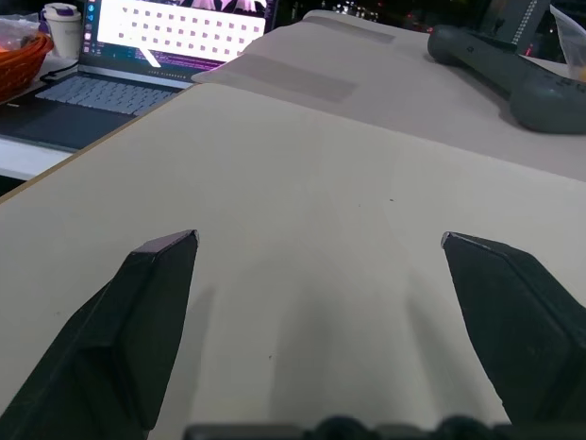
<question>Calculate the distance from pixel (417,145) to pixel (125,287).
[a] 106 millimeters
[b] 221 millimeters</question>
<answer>[b]</answer>
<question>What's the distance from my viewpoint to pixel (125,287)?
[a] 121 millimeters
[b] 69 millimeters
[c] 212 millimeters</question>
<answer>[b]</answer>
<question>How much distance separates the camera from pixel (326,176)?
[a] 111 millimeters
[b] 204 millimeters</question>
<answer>[b]</answer>
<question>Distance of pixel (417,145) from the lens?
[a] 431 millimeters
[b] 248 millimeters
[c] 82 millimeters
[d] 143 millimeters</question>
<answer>[b]</answer>
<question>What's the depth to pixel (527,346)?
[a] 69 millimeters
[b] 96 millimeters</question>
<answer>[a]</answer>
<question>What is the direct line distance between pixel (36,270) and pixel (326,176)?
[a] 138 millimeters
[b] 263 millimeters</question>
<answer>[a]</answer>
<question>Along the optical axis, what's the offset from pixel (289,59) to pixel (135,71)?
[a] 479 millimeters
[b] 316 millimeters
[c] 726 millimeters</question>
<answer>[b]</answer>
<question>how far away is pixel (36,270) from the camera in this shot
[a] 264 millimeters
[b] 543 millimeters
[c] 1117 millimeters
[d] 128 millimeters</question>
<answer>[d]</answer>
